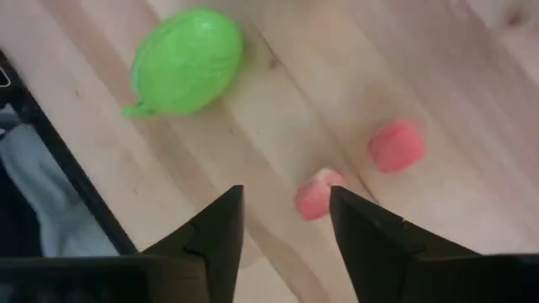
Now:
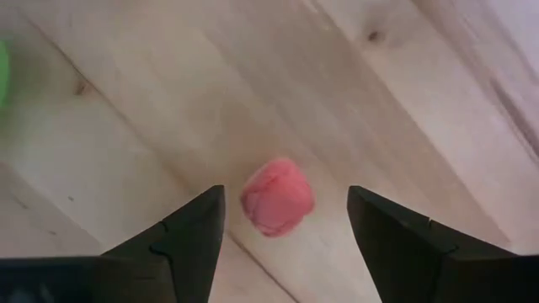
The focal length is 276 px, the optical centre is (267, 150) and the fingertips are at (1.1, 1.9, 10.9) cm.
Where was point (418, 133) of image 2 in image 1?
out of view
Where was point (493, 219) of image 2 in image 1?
out of view
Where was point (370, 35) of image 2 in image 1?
[511, 20]
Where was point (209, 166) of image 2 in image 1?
[349, 122]
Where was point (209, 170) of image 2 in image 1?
[349, 125]
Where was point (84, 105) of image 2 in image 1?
[273, 75]
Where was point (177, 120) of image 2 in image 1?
[332, 90]
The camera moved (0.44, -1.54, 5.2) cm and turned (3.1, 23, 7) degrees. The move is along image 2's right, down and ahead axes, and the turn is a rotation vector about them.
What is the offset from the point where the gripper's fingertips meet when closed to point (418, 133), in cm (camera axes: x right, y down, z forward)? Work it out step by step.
Same point in image 1: out of view, so can't triangulate
Depth by eye ≈ 12.9 cm
Right of the camera = (x - centre x) * depth / focal length = (418 - 267) * 12.9 / 276 = 7.1 cm
Down from the camera = (y - centre y) * depth / focal length = (133 - 150) * 12.9 / 276 = -0.8 cm
From the fingertips = (right, down, depth) - fingertips = (7.1, -0.8, 12.9) - (1.1, 1.9, 10.9) = (6.0, -2.7, 2.0) cm
Between the fingers? no
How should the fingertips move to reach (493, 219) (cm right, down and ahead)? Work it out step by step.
Same point in image 1: out of view, so can't triangulate
Depth by eye ≈ 14.4 cm
Right of the camera ≈ 12.0 cm
Down from the camera ≈ 3.7 cm
From the fingertips = (right, down, depth) - fingertips = (12.0, 3.7, 14.4) - (1.1, 1.9, 10.9) = (10.9, 1.8, 3.5) cm
Between the fingers? no
